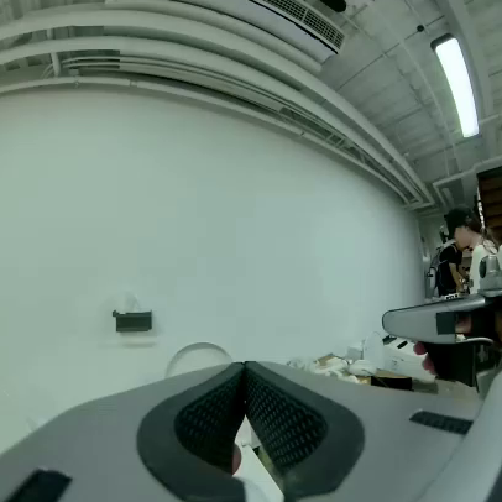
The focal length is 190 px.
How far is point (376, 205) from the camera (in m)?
1.82
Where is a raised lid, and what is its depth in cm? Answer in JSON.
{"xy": [200, 357], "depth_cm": 75.9}
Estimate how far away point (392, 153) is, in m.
1.33
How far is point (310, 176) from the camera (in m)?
1.35
